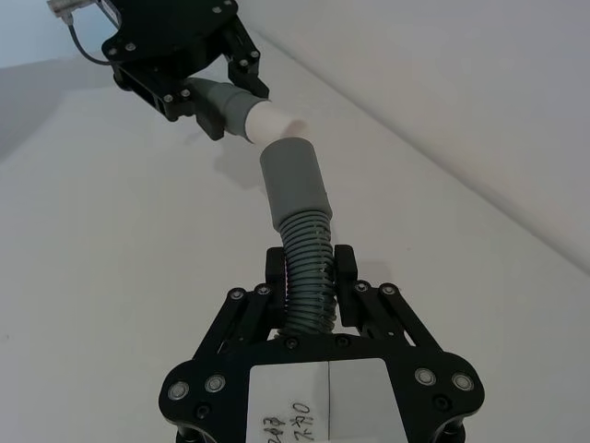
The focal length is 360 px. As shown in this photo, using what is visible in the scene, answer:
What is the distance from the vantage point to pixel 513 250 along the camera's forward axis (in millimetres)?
336

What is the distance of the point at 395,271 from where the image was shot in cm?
32.5

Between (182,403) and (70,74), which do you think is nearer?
(182,403)

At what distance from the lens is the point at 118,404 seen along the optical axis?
254 millimetres

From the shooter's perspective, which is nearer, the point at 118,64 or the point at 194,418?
the point at 194,418

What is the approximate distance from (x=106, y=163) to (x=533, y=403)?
467mm

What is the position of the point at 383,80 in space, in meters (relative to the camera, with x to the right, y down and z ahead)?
(0.105, -0.172, 0.441)

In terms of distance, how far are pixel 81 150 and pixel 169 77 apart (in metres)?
0.30

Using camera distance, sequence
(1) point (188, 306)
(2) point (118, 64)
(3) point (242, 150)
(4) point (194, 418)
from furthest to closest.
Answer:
(3) point (242, 150)
(1) point (188, 306)
(2) point (118, 64)
(4) point (194, 418)

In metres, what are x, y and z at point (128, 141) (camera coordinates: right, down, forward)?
(-0.206, -0.098, 0.441)

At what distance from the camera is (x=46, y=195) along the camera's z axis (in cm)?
39.4

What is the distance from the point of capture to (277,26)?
1.877ft

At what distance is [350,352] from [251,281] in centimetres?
21.8

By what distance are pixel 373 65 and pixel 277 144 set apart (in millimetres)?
320

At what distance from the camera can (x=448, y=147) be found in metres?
0.40

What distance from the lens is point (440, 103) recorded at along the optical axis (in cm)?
38.5

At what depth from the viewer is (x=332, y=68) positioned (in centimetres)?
51.0

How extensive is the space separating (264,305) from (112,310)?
0.711ft

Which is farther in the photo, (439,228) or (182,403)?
(439,228)

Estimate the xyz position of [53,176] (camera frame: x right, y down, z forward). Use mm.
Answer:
(-279, -51, 412)

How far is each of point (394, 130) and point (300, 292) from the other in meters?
0.35

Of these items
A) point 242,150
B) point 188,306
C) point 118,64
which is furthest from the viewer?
point 242,150

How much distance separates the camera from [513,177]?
347 millimetres
